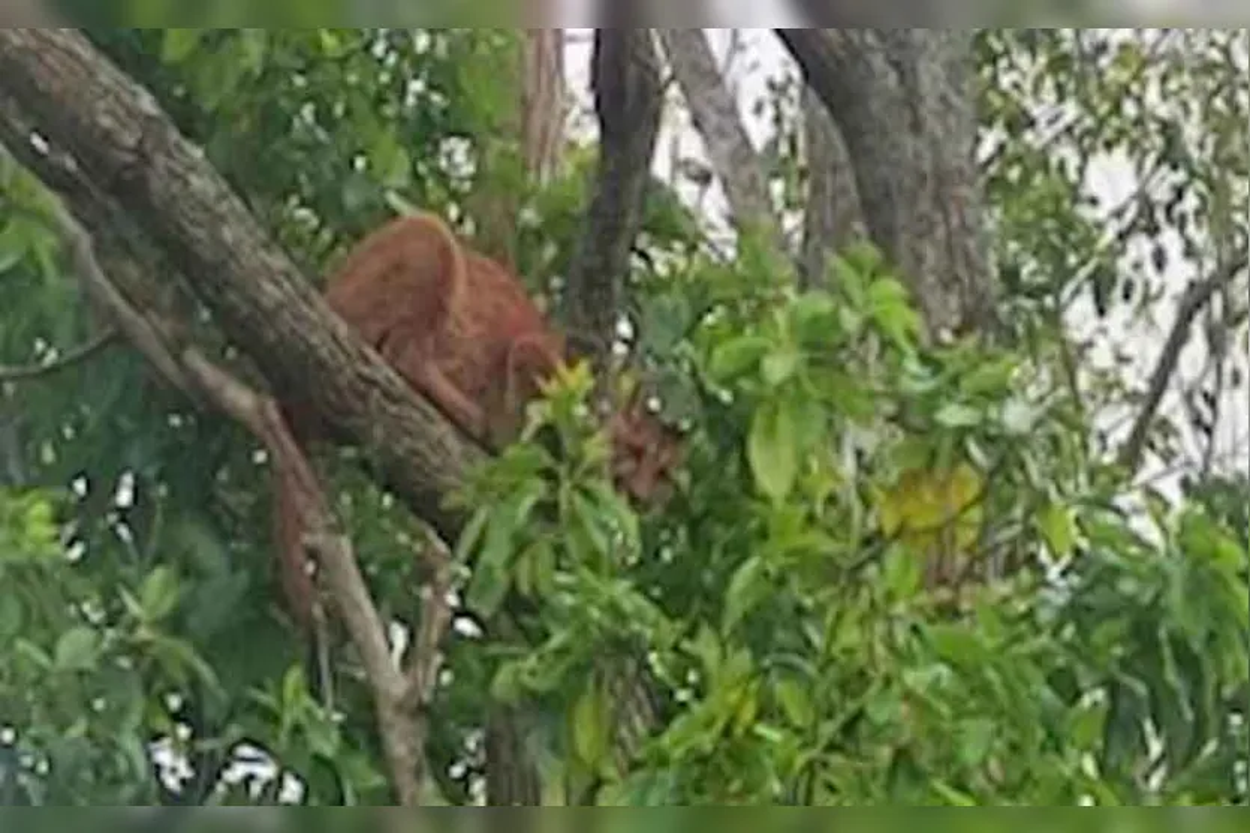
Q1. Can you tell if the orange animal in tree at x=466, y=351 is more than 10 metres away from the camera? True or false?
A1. false

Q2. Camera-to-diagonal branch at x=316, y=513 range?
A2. 4.42 metres

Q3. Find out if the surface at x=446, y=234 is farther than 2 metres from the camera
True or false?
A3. true

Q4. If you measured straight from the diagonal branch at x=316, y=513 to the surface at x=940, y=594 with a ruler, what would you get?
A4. 0.81 metres

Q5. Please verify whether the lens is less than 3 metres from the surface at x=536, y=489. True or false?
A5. false

